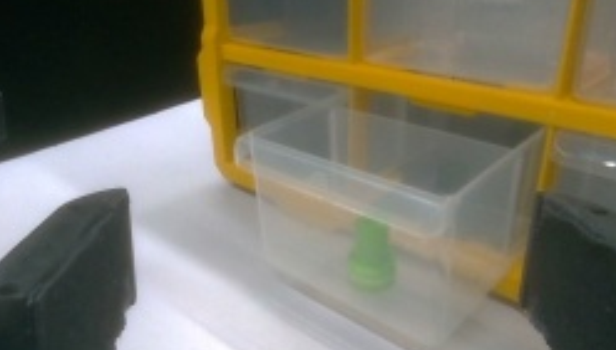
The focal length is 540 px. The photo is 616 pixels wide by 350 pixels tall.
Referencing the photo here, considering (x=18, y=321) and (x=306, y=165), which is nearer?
(x=18, y=321)

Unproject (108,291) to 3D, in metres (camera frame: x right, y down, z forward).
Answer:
(-0.027, 0.016, 0.071)

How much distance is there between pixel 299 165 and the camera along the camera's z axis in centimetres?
24.7

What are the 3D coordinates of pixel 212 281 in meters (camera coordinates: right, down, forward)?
(-0.060, 0.067, 0.335)

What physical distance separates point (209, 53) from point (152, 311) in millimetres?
200

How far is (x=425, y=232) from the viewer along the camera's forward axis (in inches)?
8.21

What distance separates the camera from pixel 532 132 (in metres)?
0.27

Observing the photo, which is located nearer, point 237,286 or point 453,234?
point 453,234

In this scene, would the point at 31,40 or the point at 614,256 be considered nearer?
the point at 614,256

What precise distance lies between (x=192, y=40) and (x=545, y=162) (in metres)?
0.50

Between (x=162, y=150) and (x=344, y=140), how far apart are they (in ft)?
0.86

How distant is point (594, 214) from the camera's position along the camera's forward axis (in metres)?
0.08

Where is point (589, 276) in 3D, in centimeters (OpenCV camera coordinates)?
(3.8, 1.4, 7.5)

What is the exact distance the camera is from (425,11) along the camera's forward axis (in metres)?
0.30

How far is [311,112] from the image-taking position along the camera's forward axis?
1.025 ft

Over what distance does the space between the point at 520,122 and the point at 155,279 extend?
23.3 centimetres

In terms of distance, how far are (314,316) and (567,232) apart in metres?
0.24

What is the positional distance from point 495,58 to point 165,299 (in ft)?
0.75

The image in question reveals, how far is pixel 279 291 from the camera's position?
325 millimetres

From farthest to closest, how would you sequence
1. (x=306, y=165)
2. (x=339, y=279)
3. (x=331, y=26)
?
(x=331, y=26), (x=339, y=279), (x=306, y=165)

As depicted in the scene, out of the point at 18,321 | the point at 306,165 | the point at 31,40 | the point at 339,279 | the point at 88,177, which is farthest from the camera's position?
the point at 31,40

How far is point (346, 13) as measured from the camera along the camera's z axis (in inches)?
13.02

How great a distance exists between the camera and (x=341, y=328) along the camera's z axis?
0.29 meters
